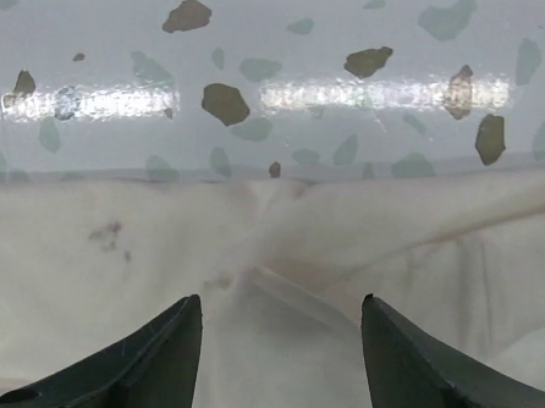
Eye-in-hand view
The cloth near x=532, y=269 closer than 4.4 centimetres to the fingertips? no
